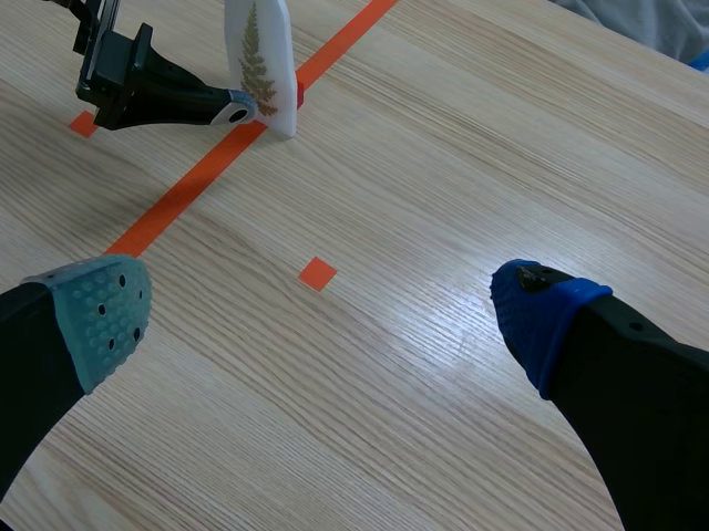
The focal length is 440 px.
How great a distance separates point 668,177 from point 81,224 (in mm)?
471

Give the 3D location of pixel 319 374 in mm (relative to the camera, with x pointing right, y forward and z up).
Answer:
(-26, 273, -70)

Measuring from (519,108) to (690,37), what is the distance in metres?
0.338

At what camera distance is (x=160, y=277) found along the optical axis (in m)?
0.287

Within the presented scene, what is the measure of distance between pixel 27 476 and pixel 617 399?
11.48 inches

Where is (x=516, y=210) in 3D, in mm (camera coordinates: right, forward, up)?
(123, 342, 42)

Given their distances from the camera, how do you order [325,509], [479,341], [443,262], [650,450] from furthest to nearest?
[443,262]
[479,341]
[325,509]
[650,450]

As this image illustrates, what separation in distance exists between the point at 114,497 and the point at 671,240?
428 millimetres

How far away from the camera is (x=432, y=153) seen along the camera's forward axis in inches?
14.04

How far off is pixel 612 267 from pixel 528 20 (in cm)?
27.7

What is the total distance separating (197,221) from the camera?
0.307 meters

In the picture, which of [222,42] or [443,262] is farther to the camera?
[222,42]

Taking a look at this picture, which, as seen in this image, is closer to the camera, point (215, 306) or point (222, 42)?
point (215, 306)

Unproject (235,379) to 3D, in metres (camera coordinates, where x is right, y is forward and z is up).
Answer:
(-0.077, 0.266, -0.072)

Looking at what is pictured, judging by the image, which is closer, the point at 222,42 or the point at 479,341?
the point at 479,341

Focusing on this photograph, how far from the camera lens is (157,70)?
24.5 centimetres

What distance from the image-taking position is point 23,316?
0.073m

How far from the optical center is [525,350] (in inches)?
3.90

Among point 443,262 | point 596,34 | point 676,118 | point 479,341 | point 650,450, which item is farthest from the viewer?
point 596,34

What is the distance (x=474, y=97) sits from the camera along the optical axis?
0.388m

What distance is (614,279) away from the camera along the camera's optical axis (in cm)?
32.6

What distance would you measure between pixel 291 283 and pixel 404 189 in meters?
0.116

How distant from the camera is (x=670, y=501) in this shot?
0.063 metres
